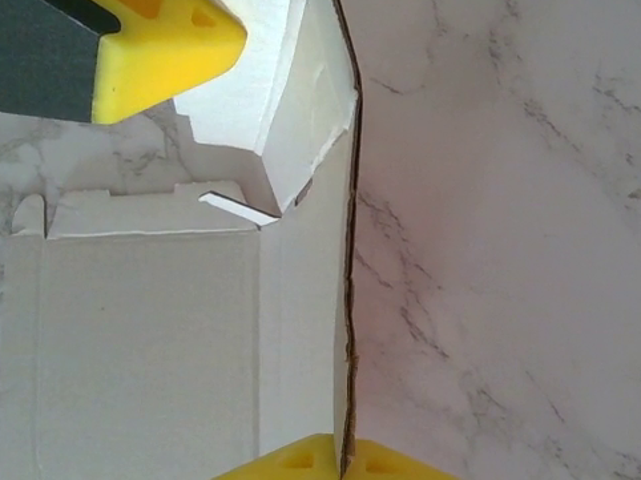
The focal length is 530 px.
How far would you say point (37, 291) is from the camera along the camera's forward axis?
0.965 ft

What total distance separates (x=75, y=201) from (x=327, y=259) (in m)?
0.15

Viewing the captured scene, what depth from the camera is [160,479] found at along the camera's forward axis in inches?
10.50

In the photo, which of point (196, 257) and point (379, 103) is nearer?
point (379, 103)

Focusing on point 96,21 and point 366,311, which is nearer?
point 96,21

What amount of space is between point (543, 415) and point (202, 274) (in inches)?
6.72

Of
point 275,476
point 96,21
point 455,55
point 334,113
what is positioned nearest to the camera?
point 275,476

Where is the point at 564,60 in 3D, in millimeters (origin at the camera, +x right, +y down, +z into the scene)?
(103, -76, 221)

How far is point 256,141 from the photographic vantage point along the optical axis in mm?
164

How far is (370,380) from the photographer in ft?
0.78

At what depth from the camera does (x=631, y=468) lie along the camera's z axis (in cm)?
20.4

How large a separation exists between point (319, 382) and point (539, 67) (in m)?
0.17

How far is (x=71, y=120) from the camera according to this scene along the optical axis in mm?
128

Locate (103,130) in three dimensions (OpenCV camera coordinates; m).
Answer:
(-0.117, -0.058, 0.287)

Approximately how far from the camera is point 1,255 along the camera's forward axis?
30.3 centimetres

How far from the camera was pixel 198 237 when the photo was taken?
26.6cm

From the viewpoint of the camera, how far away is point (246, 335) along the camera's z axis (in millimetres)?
255

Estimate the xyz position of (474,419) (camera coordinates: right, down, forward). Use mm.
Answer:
(67, 78, 223)

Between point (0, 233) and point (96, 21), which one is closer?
point (96, 21)

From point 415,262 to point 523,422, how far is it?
82 mm

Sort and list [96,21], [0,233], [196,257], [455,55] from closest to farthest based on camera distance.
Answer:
1. [96,21]
2. [455,55]
3. [196,257]
4. [0,233]

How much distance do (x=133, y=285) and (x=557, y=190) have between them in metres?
0.21

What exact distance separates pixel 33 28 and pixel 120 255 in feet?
0.62
